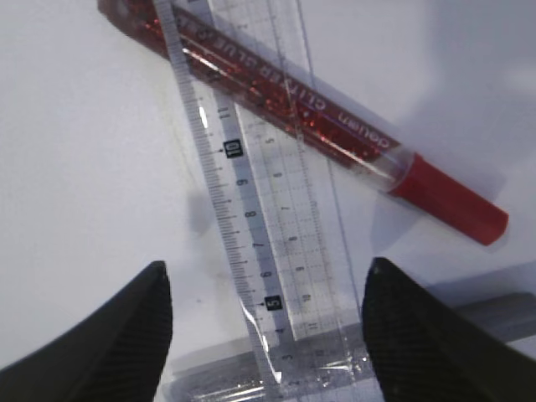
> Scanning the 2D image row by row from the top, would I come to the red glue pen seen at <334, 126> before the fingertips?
yes
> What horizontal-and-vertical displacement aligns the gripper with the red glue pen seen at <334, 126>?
right 19 millimeters / up 41 millimeters
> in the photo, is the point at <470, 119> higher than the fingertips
yes
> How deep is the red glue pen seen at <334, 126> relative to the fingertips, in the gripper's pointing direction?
approx. 9 millimeters
